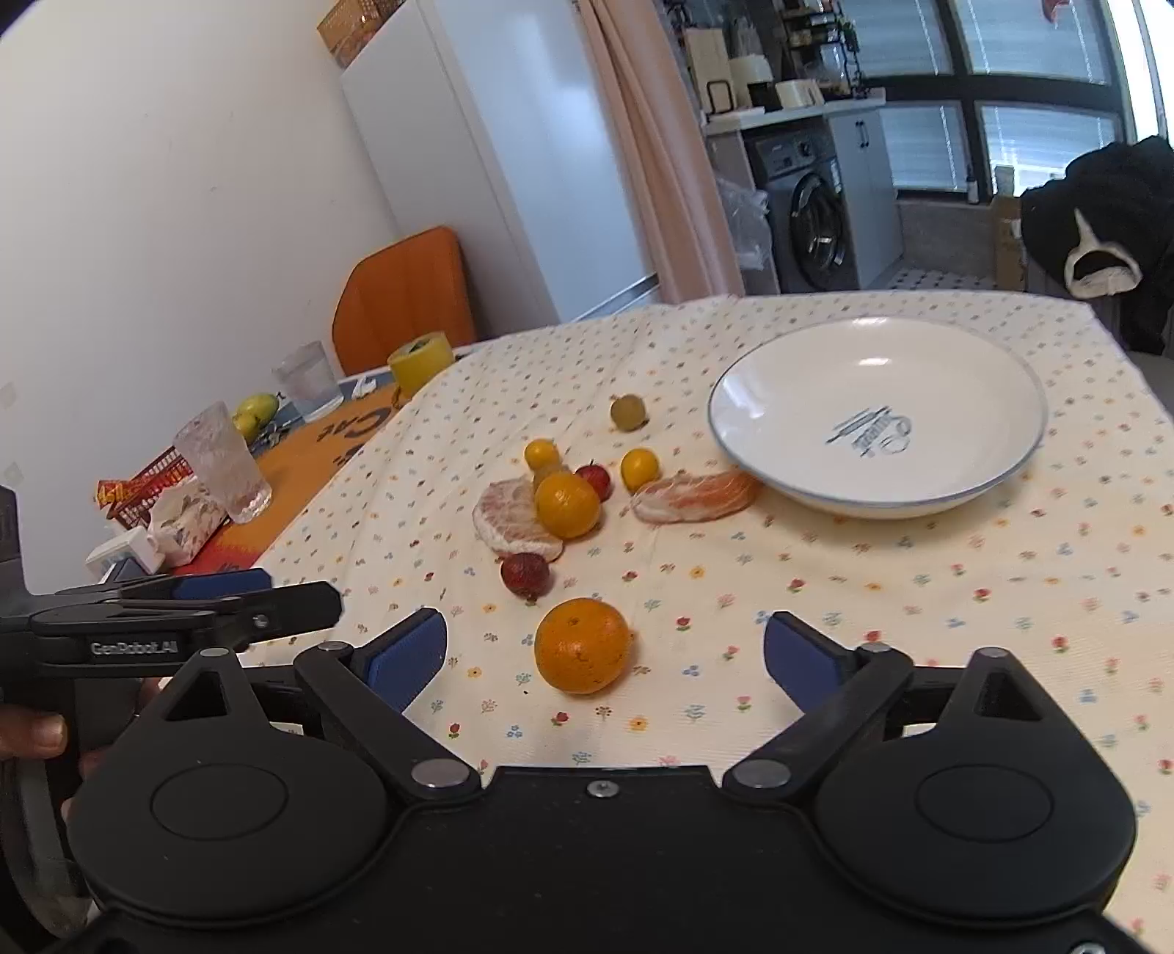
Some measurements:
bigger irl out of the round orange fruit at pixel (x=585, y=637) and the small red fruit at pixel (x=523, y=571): the round orange fruit
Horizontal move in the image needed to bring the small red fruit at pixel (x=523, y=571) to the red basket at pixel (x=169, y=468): left.
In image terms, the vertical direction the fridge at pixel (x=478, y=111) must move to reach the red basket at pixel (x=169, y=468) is down.
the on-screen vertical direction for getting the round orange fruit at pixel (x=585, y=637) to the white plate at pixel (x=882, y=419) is up
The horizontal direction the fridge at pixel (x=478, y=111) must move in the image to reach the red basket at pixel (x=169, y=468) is left.
